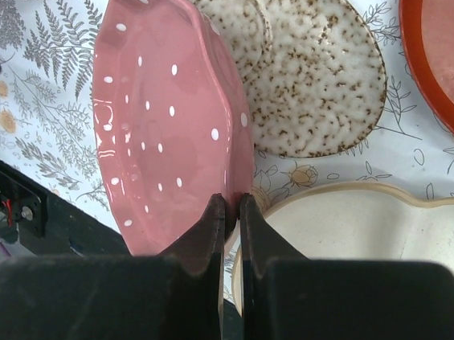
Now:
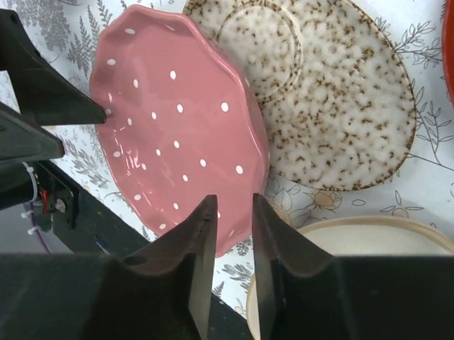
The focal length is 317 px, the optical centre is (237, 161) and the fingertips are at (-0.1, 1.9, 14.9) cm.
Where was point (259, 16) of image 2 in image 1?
[224, 0]
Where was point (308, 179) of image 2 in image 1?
[294, 150]
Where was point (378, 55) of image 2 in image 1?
[343, 19]
